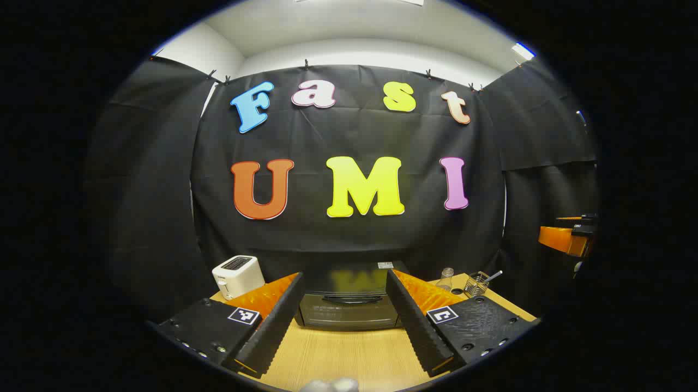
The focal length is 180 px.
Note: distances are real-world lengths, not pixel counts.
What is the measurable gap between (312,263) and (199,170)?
70.8 cm

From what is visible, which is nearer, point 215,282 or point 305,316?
point 305,316

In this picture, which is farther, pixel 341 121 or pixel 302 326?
pixel 341 121

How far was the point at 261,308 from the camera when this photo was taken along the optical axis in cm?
7.6

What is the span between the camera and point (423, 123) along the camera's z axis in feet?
2.335

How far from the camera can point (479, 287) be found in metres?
0.388

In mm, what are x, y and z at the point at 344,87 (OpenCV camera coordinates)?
(-13, -635, 703)

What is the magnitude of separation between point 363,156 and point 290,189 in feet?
1.106

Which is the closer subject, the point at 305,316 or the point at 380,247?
the point at 305,316

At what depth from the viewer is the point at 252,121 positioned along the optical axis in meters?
0.661

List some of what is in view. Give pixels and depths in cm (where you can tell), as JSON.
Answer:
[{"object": "wooden table", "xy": [349, 354]}, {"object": "wire holder", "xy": [477, 283]}, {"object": "clear bottle", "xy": [446, 279]}, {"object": "oven", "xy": [349, 305], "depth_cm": 31.0}]

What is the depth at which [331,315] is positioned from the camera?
342 mm

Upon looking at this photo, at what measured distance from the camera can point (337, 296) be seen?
0.318m

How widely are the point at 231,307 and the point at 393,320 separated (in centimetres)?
44.3

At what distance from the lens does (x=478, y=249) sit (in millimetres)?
678

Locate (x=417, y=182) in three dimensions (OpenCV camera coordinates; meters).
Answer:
(0.300, -0.083, 0.696)

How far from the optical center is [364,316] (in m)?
0.342

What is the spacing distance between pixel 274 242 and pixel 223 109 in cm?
80.8
